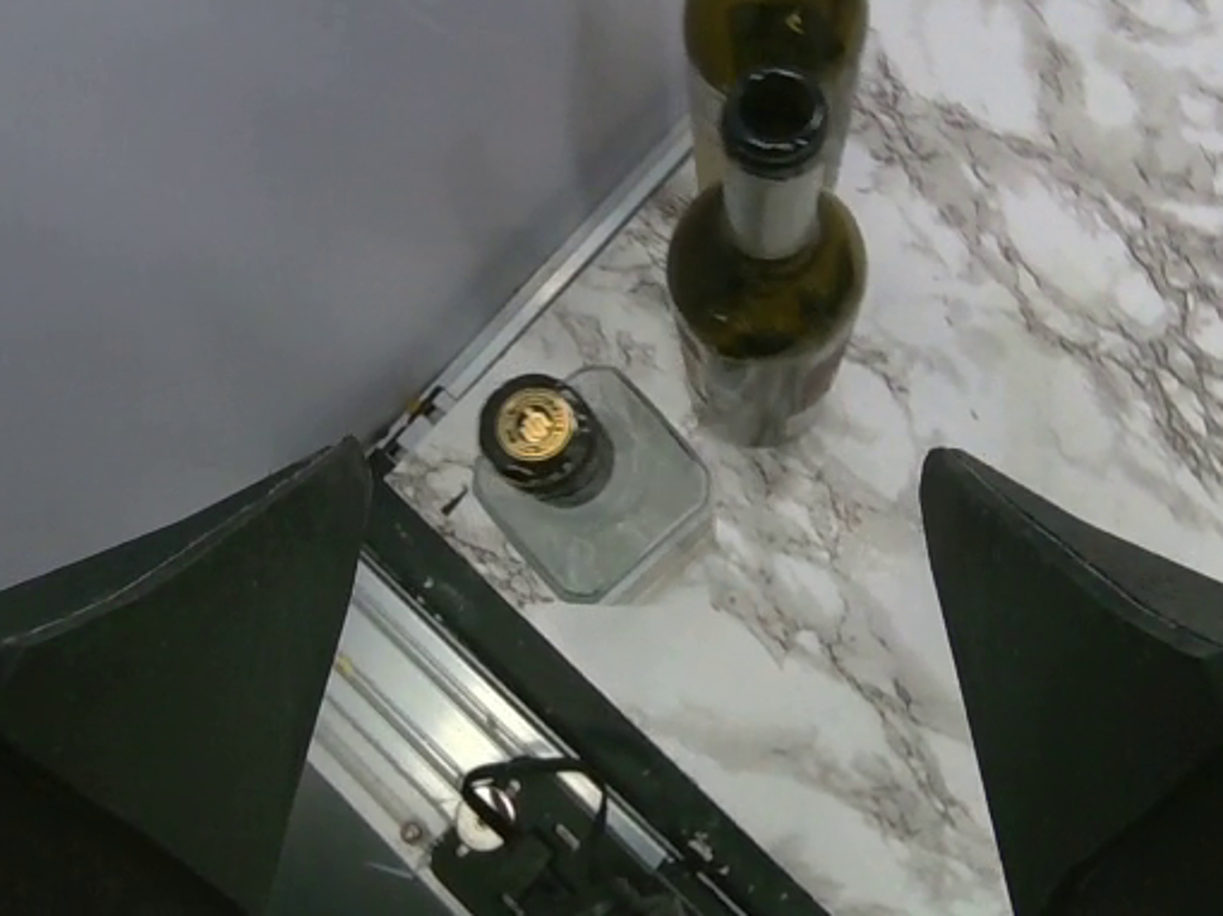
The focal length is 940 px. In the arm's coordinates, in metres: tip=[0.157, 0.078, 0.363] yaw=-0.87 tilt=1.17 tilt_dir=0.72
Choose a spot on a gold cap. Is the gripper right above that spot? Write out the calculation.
Gold cap: at (538, 425)
Spot straight below the gripper: (706, 590)
Error right in the image ≈ -0.033 m
Error up in the image ≈ 0.026 m
Image right, in the arm's axes = (cos(yaw), sin(yaw)) = (cos(-0.87), sin(-0.87)) = (0.645, -0.764)
Image up, in the arm's axes = (-sin(yaw), cos(yaw)) = (0.764, 0.645)
Move = error right * image right + error up * image up = -0.033 * (0.645, -0.764) + 0.026 * (0.764, 0.645) = (-0.001, 0.042) m
New position = tip + move = (0.157, 0.078) + (-0.001, 0.042) = (0.156, 0.120) m
Distance to move = sqrt((-0.001)^2 + 0.042^2) = 0.042 m
Lined up (within 0.02 m)? 0.042 >= 0.02, so no
